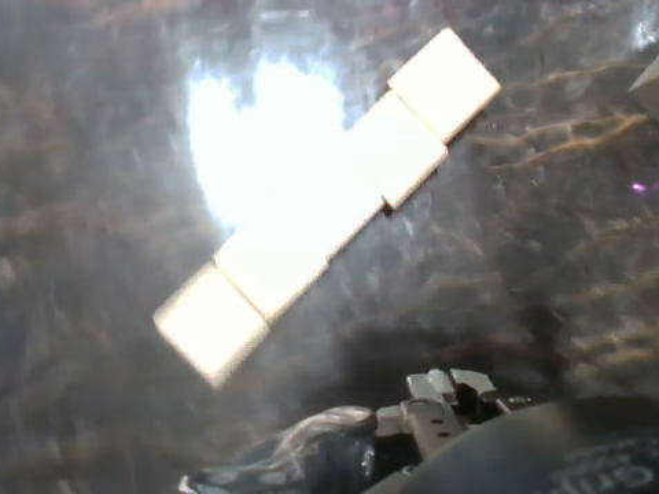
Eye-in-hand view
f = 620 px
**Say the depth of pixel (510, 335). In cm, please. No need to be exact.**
43 centimetres

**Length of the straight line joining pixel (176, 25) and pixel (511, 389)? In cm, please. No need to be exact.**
33 centimetres

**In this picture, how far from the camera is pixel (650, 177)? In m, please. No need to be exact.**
0.43 metres

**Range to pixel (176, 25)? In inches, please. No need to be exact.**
16 inches

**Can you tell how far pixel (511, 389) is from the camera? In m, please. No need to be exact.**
0.43 metres

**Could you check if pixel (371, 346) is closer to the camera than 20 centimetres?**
no

